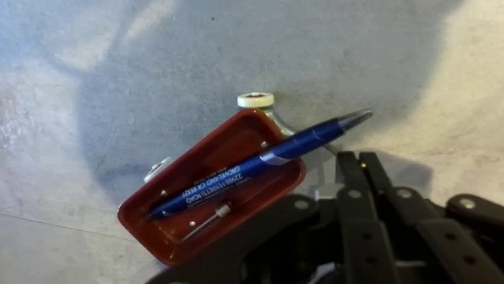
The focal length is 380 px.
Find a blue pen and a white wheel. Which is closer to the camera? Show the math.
Blue pen: at (319, 134), depth ~ 19.3 cm
White wheel: at (252, 99), depth ~ 21.7 cm
Depths: 19.3 < 21.7
Answer: blue pen
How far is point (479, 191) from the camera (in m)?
0.211
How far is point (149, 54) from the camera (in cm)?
24.1
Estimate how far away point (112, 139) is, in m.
0.272
